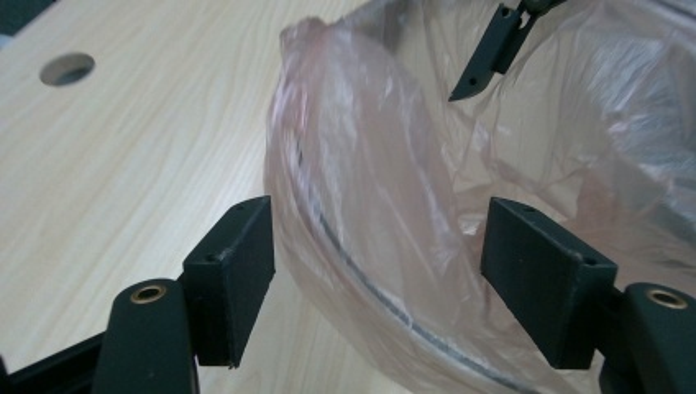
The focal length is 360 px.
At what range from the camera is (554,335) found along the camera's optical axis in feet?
0.240

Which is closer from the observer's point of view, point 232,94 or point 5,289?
point 5,289

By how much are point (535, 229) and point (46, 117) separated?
401 millimetres

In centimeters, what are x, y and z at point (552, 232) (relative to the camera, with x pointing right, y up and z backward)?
(4.5, -0.8, -7.8)

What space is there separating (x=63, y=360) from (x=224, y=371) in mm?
174

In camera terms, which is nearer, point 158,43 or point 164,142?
point 164,142

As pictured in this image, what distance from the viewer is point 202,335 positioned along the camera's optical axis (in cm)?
7.1

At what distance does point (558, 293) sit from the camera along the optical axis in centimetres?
7.2

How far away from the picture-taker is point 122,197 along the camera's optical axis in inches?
10.82

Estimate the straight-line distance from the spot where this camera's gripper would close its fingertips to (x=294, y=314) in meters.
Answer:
0.143

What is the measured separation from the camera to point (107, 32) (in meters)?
0.383

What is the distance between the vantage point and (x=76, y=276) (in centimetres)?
24.2

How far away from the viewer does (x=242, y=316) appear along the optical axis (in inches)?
2.98

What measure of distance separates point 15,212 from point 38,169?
0.131 feet

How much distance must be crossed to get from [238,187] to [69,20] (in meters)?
0.314

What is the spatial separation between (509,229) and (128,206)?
0.276 m

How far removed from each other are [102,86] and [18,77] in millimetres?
85

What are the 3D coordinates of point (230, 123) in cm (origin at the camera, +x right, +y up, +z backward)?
(-10.4, 6.5, -31.5)

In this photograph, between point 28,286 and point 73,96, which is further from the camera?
point 73,96

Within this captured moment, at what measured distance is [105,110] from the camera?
322 mm

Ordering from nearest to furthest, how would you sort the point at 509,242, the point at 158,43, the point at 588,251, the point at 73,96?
the point at 588,251, the point at 509,242, the point at 73,96, the point at 158,43

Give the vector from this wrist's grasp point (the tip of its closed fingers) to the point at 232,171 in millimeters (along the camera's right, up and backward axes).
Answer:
(-103, 28, -175)

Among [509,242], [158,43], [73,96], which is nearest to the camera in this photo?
[509,242]

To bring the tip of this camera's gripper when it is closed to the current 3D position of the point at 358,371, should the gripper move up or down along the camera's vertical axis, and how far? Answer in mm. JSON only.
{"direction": "down", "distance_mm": 97}

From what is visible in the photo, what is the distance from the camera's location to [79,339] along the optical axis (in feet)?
0.726

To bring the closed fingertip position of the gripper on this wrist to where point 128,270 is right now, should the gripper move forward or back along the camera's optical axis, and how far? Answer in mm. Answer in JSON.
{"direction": "forward", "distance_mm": 131}

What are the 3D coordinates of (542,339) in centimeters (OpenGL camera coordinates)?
(4.2, -3.1, -7.6)
